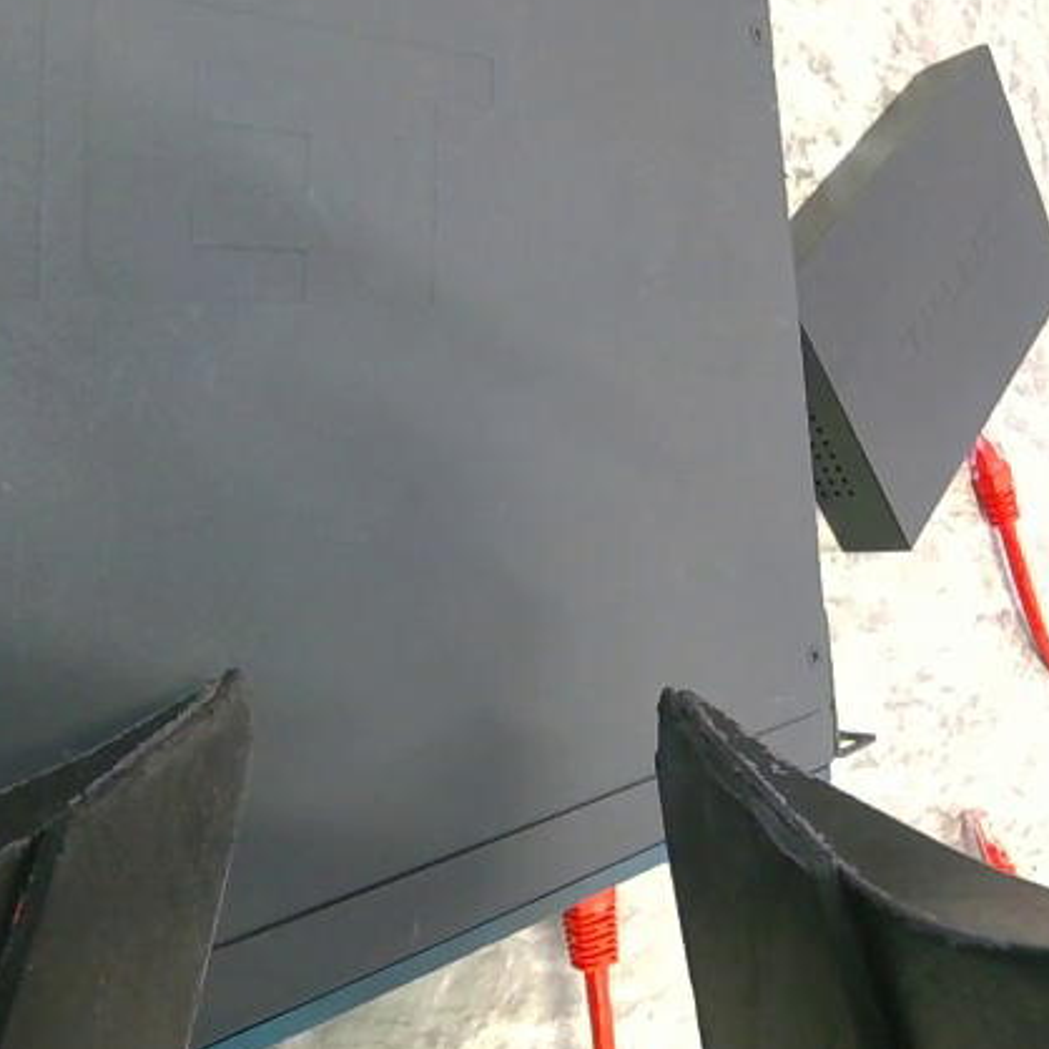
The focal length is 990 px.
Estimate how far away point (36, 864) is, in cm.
8.2
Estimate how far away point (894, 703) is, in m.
0.35
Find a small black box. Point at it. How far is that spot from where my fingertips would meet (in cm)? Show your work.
Where the fingertips would meet: at (451, 705), depth ≈ 14.9 cm
Small black box: at (932, 279), depth ≈ 32.1 cm
Forward = object depth − fingertip depth = 32.1 − 14.9 = 17.2 cm
Right of the fingertips ≈ 15.1 cm
Down from the fingertips ≈ -11.9 cm
Total distance = √(forward² + right² + down²) = √(17.2² + 15.1² + (-11.9)²) = 25.8 cm
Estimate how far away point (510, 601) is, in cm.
19.4
